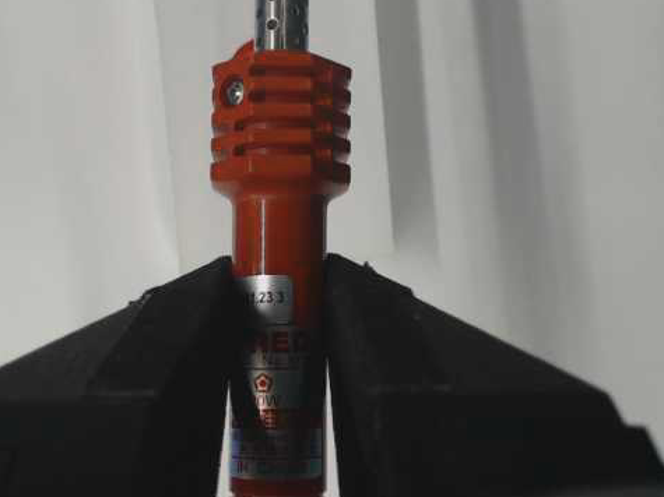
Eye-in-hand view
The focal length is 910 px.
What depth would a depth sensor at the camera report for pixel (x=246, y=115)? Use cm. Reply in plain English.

Maybe 14.8 cm.

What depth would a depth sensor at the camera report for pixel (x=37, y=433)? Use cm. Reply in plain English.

Maybe 7.5 cm.

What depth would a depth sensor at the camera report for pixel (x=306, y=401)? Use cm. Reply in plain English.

Maybe 15.0 cm.

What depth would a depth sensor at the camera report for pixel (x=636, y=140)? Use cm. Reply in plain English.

Maybe 25.0 cm.

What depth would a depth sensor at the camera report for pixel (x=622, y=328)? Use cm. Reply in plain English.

Maybe 25.3 cm.

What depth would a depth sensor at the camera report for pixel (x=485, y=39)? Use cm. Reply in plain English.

Maybe 24.6 cm.

